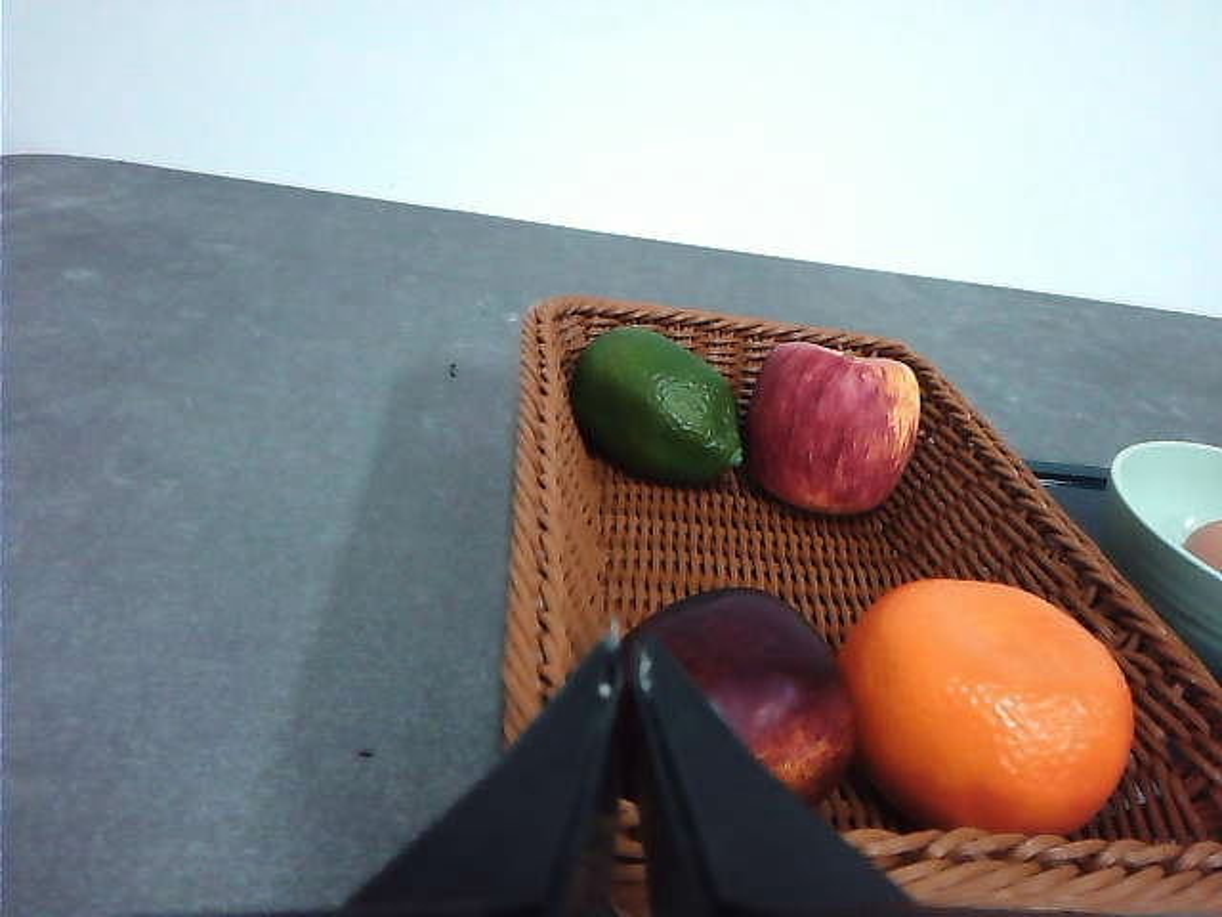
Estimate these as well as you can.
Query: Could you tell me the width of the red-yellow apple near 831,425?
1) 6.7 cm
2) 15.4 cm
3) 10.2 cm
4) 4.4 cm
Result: 1
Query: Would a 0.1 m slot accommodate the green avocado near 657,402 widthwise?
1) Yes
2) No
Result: 1
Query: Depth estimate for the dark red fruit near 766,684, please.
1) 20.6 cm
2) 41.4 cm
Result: 1
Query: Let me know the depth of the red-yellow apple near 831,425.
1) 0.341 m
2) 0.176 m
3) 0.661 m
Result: 1
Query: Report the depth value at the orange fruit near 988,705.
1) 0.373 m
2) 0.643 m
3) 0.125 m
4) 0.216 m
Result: 4
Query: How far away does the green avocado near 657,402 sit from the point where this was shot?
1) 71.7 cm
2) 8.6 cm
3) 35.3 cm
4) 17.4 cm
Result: 3
